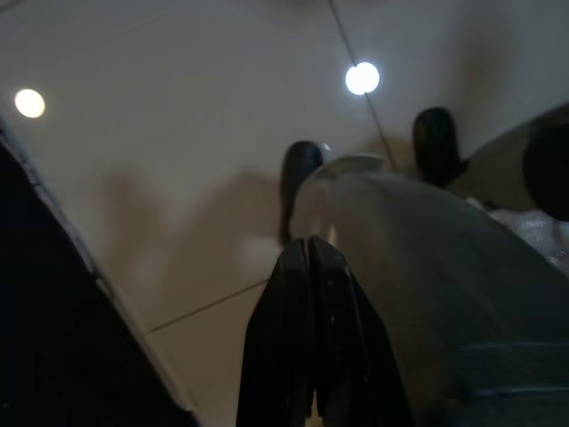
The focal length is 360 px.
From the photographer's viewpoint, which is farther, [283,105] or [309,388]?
[283,105]

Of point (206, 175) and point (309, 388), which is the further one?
point (206, 175)

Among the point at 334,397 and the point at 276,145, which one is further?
the point at 276,145

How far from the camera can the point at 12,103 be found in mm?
555

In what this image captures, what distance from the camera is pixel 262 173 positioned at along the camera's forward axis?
2.003 feet

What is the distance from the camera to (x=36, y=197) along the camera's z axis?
1.894 ft

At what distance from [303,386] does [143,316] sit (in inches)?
25.33

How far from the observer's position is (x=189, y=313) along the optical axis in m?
0.641

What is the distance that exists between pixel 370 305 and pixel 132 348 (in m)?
0.665

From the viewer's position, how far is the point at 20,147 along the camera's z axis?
56.7 centimetres

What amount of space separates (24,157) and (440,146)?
686 millimetres

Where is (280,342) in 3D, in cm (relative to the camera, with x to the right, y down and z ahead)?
(-0.1, 2.6, 7.1)

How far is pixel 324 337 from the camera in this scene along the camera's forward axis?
2.85 inches

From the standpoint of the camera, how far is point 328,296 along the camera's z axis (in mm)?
79

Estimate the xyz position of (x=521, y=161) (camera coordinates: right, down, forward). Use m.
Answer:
(0.232, -0.052, 0.343)

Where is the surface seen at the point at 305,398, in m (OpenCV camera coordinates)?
(0.004, 0.036, 0.069)

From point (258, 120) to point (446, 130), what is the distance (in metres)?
0.319

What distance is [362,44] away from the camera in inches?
22.84

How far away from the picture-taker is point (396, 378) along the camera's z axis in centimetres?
6.5

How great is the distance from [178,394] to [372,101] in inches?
25.25

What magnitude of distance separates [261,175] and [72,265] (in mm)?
352
